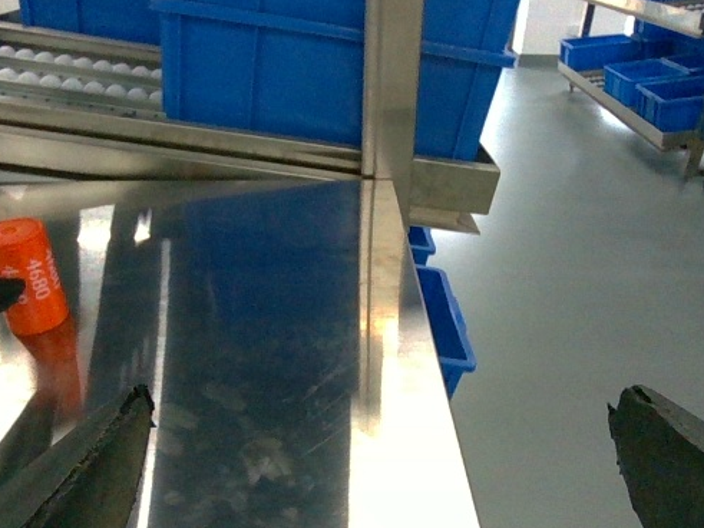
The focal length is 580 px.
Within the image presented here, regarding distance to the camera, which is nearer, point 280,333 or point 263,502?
point 263,502

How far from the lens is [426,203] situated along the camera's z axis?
84.0 centimetres

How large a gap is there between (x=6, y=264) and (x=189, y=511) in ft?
0.79

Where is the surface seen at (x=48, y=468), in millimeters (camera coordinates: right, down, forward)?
(-42, 28, 77)

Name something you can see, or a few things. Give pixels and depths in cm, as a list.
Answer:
- capacitor [37,302]: 43.9 cm

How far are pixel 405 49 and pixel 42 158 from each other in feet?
1.62

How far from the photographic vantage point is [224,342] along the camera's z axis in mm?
452

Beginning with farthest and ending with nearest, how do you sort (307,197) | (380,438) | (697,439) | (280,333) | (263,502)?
(307,197) → (280,333) → (380,438) → (263,502) → (697,439)

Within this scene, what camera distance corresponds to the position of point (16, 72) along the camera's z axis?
101.0 centimetres

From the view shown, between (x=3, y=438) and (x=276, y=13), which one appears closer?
(x=3, y=438)

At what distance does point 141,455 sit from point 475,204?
789 mm

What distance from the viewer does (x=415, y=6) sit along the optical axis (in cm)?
65.4

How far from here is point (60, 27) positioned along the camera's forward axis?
1173 mm

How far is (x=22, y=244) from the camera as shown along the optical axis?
0.42 metres

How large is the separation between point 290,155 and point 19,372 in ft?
1.54

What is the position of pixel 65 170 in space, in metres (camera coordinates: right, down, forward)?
(-0.387, -0.127, 0.757)

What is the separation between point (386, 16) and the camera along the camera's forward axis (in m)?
0.66

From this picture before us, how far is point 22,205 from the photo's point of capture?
0.68m
